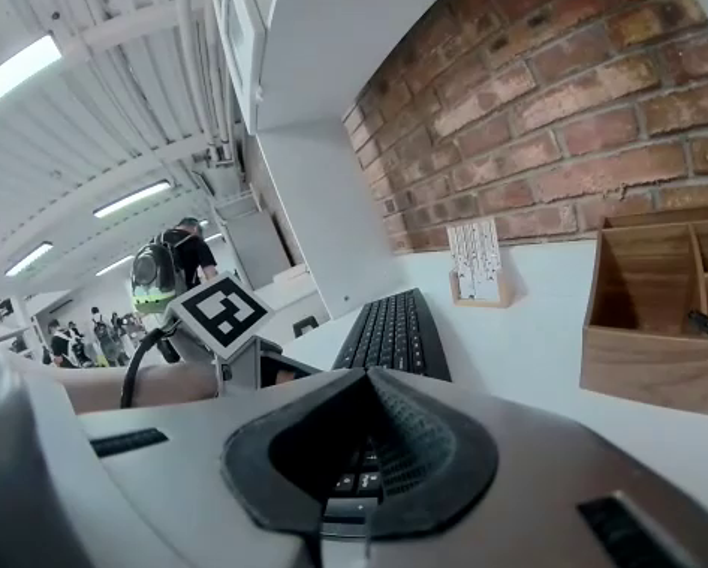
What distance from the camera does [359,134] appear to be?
2.007ft

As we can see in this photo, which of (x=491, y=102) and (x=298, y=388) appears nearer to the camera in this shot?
(x=298, y=388)

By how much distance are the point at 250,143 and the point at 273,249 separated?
1.257 meters

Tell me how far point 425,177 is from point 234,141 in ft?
10.159

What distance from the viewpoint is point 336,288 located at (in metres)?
0.576

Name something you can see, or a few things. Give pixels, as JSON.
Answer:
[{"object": "keyboard", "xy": [395, 324]}]

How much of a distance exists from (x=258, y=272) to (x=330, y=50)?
7.980 ft

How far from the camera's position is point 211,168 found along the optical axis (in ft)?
10.114

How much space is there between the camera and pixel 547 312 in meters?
0.259

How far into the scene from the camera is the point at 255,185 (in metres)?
2.895

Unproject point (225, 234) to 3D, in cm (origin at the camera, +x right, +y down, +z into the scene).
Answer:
(-144.6, -52.5, 231.6)

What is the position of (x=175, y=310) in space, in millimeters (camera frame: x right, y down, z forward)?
(-138, 24, 153)

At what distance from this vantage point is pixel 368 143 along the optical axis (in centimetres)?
59.9

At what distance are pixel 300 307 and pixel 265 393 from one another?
1097 mm

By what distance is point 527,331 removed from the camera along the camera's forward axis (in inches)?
10.05

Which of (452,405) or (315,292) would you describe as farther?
(315,292)

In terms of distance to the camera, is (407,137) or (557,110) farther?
(407,137)

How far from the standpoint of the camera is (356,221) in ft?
1.908
